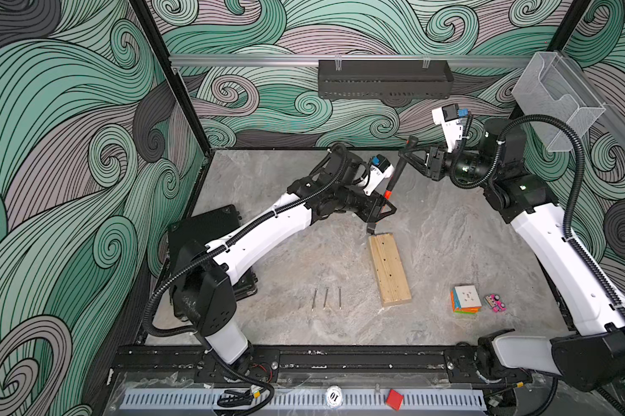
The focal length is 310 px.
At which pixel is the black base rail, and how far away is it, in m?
(447, 362), 0.748 m
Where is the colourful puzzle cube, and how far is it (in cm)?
(465, 301), 80.1 cm
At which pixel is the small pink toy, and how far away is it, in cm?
(493, 300), 82.9 cm
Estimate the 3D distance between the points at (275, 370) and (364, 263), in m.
0.360
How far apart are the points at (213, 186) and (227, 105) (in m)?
0.302
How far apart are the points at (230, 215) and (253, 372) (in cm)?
44.1
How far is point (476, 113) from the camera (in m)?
1.139
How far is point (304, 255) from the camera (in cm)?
94.5
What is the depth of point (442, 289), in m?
0.877
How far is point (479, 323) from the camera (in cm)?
81.6
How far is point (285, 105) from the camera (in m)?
1.128
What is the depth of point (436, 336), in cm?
79.8
